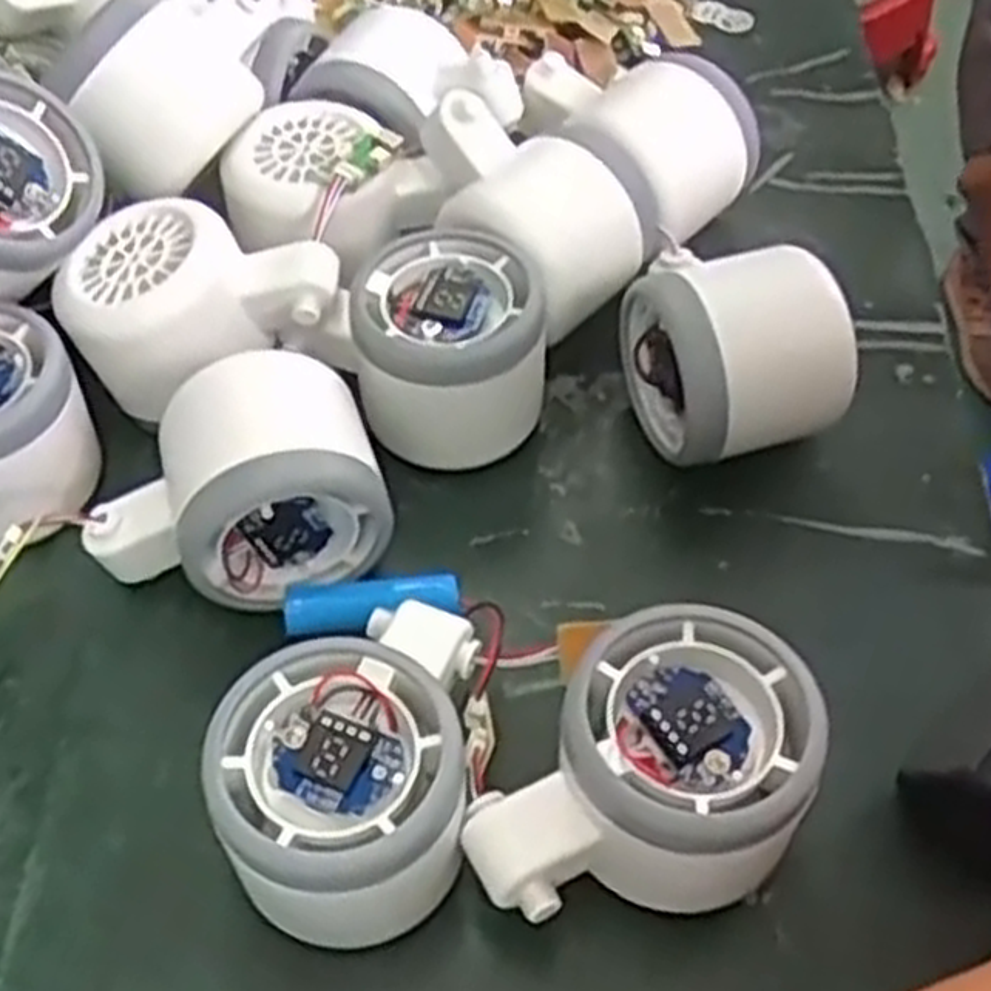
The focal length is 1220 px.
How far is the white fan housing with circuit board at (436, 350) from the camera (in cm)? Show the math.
Opposite edges: (447, 229), (447, 470)
Actual size ≈ 7.5 cm
Apparent size = 470 − 229 = 241 px
Distance from the camera = focal length × actual size / apparent size = 1220 × 7.5 / 241 = 38.0 cm
